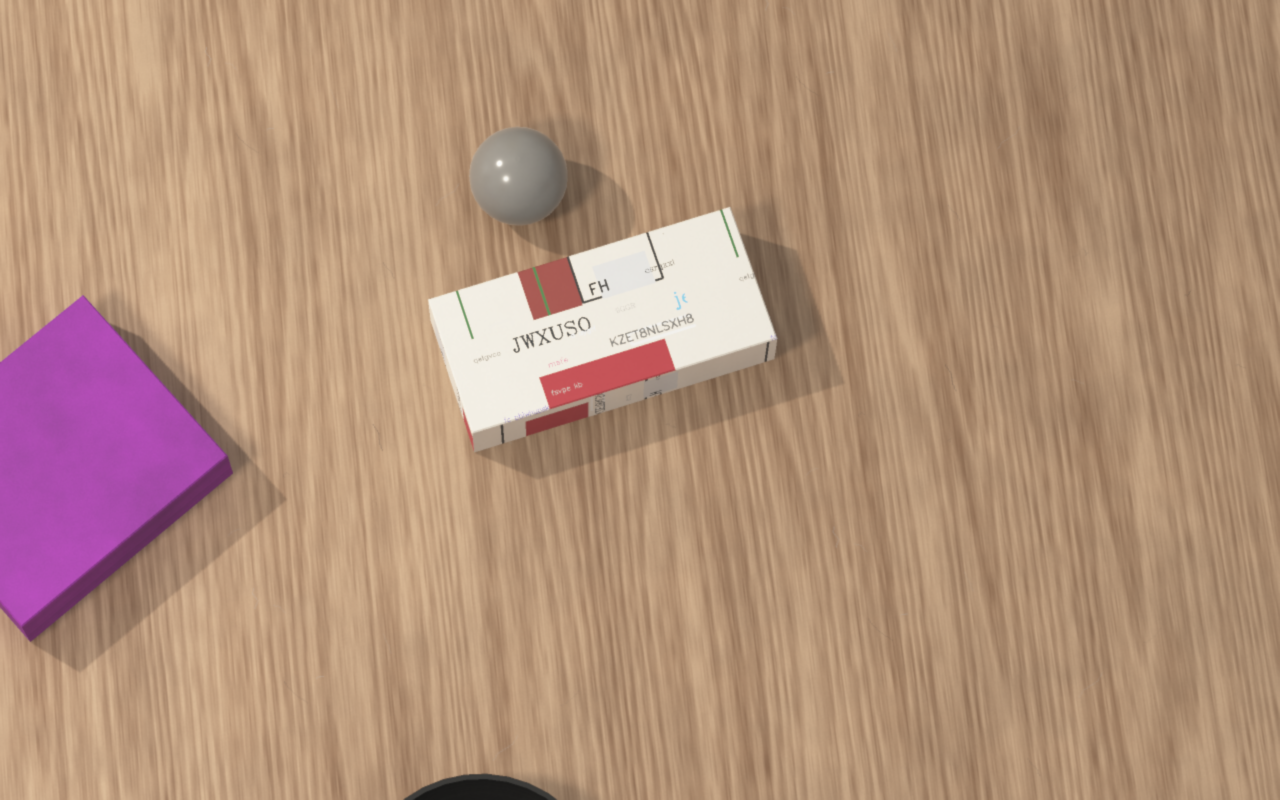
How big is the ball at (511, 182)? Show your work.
Real size ≈ 5.5 cm
Edge pixels: (484, 210), (552, 142)
Size in the image = √((552 − 484)² + (210 − 142)²) = 96 px
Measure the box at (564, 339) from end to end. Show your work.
Real size ≈ 18.3 cm
Edge pixels: (449, 376), (756, 280)
Size in the image = √((756 − 449)² + (376 − 280)²) = 322 px
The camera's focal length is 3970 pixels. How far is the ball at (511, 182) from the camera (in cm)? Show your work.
Distance = focal length × real size / size in the image = 3970 × 5.5 / 96 = 227.4 cm
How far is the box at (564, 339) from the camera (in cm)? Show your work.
Distance = focal length × real size / size in the image = 3970 × 18.3 / 322 = 225.6 cm
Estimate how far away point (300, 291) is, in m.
2.295
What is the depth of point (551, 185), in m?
2.267
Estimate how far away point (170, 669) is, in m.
2.228
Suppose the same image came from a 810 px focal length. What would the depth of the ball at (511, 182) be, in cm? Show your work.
Distance = focal length × real size / size in the image = 810 × 5.5 / 96 = 46.4 cm
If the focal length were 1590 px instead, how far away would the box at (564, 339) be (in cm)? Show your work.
Distance = focal length × real size / size in the image = 1590 × 18.3 / 322 = 90.4 cm
